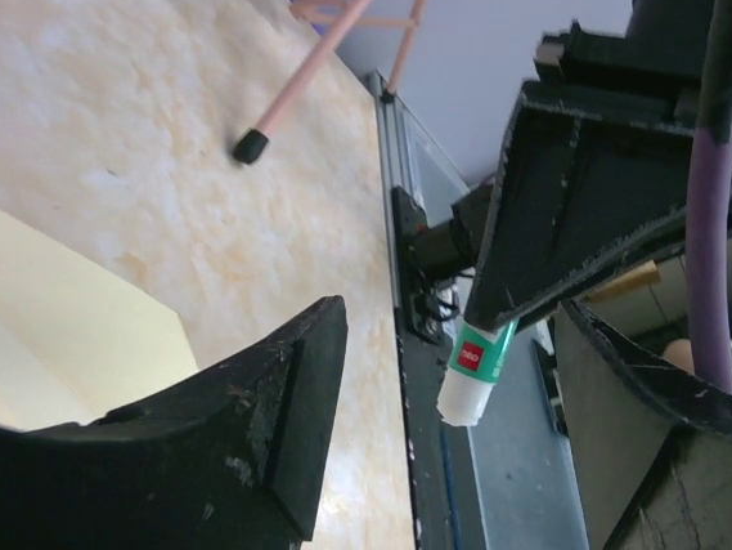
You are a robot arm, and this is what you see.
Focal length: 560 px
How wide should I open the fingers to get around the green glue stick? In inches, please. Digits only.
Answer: 0.7
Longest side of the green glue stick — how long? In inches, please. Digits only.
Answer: 1.4
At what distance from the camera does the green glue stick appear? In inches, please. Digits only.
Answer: 7.9
